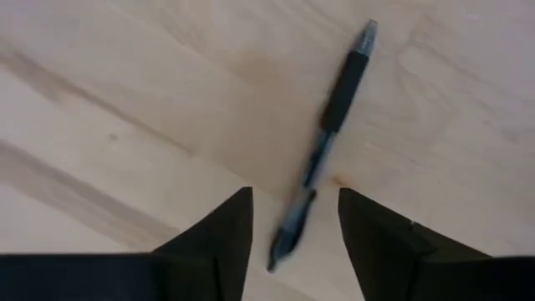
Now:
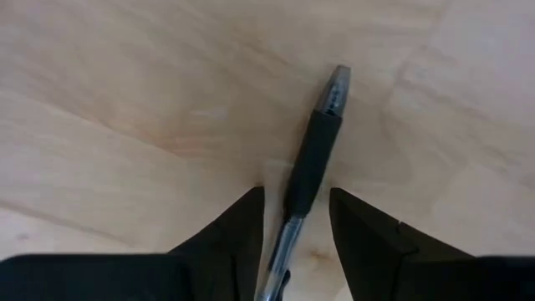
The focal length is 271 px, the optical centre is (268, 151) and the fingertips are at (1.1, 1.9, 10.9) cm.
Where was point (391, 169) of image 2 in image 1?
[401, 109]
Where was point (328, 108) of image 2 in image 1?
[361, 51]
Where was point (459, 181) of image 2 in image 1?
[453, 127]
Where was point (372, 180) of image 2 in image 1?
[386, 116]
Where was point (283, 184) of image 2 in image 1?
[319, 109]
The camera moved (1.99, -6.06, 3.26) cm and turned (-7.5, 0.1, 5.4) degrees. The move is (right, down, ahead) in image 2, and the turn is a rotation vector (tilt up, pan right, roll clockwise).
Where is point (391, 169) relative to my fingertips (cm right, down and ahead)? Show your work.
In image 1: (401, 109)
Lens distortion: small
Without the rotation = (401, 109) rotated by (7.5, -0.1, -5.4) degrees = (398, 59)
Parallax in y = 59 - 169 = -110 px
Pixels from centre = 59 - 151 = -92 px
Depth = (focal length · move down - pixels from centre · move ahead) / parallax = (271 · (-6.06) - (-92) · 3.26) / (-110) = (-1642.26 - (-299.92)) / (-110) = -1342.34 / (-110) = 12.2 cm
Right of the camera = (x - centre x) · depth / focal length = (391 - 268) · 12.2 / 271 = 5.5 cm
Down from the camera = (y - centre y) · depth / focal length = (169 - 151) · 12.2 / 271 = 0.8 cm
From the fingertips = (right, down, depth) - fingertips = (5.5, 0.8, 12.2) - (1.1, 1.9, 10.9) = (4.4, -1.1, 1.3) cm
Would closing now pinch that exact spot? no
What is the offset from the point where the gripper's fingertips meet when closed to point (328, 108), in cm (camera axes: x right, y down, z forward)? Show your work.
In image 1: (361, 51)
Lens distortion: small
Without the rotation = (361, 51) rotated by (7.5, -0.1, -5.4) degrees = (354, -1)
Parallax in y = -1 - 108 = -109 px
Pixels from centre = -1 - 151 = -152 px
Depth = (focal length · move down - pixels from centre · move ahead) / parallax = (271 · (-6.06) - (-152) · 3.26) / (-109) = (-1642.26 - (-495.52)) / (-109) = -1146.74 / (-109) = 10.5 cm
Right of the camera = (x - centre x) · depth / focal length = (328 - 268) · 10.5 / 271 = 2.3 cm
Down from the camera = (y - centre y) · depth / focal length = (108 - 151) · 10.5 / 271 = -1.7 cm
From the fingertips = (right, down, depth) - fingertips = (2.3, -1.7, 10.5) - (1.1, 1.9, 10.9) = (1.2, -3.6, -0.4) cm
Would closing now pinch that exact spot? no
